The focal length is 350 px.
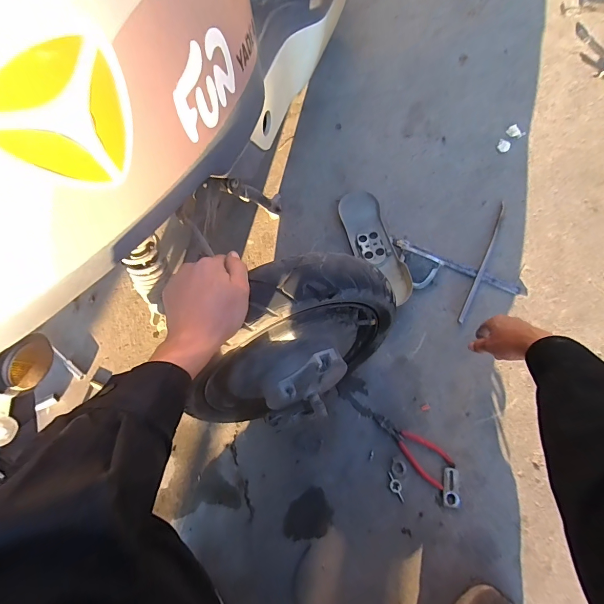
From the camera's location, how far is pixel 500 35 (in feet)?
2.937

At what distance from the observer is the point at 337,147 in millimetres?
849

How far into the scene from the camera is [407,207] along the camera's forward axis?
0.791 m

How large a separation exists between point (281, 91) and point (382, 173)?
328mm

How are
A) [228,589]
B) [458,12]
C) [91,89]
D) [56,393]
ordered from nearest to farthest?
1. [91,89]
2. [228,589]
3. [56,393]
4. [458,12]

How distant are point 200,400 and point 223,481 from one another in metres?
0.243

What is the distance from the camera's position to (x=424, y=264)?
27.71 inches

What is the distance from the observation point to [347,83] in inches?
35.45

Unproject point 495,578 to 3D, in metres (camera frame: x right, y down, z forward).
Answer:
(0.292, 0.415, 0.523)

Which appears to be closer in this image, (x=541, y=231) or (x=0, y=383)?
(x=0, y=383)

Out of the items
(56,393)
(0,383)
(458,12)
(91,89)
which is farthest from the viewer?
(458,12)

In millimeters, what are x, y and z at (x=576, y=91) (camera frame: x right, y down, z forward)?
(718, -552, 893)

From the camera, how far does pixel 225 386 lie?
1.680 ft

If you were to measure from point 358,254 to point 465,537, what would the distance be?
0.531 metres

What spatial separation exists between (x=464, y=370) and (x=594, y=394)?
359 mm

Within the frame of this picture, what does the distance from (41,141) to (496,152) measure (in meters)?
0.911

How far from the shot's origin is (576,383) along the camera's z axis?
32.6 centimetres

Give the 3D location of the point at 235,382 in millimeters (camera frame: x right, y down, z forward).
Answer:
(-91, 110, 483)

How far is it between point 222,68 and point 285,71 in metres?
0.284

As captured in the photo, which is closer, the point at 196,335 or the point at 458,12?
the point at 196,335

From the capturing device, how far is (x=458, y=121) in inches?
33.28

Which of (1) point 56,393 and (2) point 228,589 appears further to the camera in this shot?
(1) point 56,393

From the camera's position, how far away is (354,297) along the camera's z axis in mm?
415
